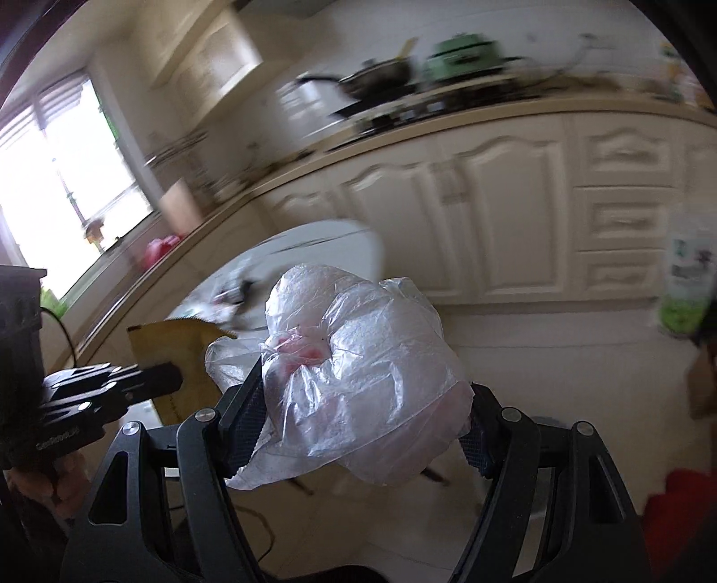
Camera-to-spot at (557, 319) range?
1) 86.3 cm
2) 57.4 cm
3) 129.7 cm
1) 86.3 cm
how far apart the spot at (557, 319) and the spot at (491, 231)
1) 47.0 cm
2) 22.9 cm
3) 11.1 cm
1) 47.0 cm
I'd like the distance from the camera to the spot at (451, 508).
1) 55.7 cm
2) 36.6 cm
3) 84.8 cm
1) 55.7 cm
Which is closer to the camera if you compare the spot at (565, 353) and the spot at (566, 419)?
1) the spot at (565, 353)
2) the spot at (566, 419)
2) the spot at (566, 419)
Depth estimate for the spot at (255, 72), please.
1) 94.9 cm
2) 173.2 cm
1) 94.9 cm
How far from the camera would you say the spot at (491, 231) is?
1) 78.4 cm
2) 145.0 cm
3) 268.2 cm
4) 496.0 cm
1) 78.4 cm
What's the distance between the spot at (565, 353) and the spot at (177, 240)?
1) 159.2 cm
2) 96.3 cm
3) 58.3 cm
1) 159.2 cm
